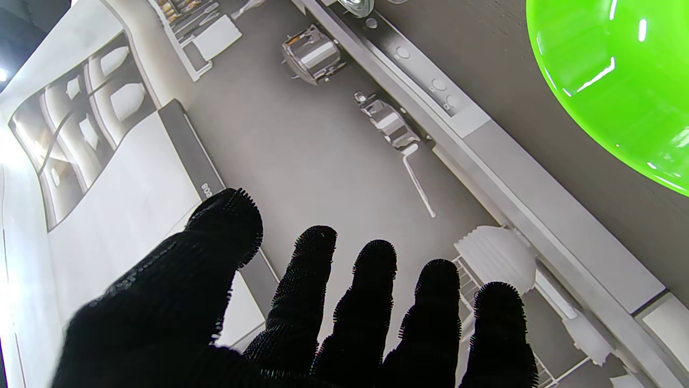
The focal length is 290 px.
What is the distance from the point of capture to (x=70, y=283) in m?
0.642

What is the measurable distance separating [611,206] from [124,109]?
0.905 meters

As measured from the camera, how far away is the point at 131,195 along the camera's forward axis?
24.26 inches

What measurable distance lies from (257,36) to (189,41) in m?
0.182

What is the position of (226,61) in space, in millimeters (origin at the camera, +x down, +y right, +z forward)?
(-315, -238, 640)

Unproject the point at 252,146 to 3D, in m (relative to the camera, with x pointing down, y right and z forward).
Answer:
(-0.114, -0.158, 0.559)

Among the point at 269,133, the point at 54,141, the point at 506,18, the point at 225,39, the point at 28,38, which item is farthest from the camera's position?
the point at 28,38

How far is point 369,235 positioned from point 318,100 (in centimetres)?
27.8

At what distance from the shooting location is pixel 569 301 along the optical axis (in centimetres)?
38.3

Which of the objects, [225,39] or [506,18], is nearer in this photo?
[506,18]

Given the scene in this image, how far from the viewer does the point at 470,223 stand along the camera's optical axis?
17.07 inches

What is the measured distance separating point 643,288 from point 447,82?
0.400 meters

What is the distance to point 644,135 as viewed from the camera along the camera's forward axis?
18.1 centimetres

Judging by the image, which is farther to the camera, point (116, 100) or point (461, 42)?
point (116, 100)

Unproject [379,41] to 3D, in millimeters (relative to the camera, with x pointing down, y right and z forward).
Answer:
(-316, 84, 565)

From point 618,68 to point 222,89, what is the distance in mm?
626

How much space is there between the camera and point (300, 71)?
58.7cm

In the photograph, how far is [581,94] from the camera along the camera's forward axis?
0.195 meters

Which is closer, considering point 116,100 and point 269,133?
point 269,133

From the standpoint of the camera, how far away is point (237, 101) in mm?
601

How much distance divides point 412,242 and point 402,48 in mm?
362

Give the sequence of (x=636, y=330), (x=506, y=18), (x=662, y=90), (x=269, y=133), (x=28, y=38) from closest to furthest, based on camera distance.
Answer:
(x=662, y=90) → (x=506, y=18) → (x=636, y=330) → (x=269, y=133) → (x=28, y=38)

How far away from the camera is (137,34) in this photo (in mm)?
755
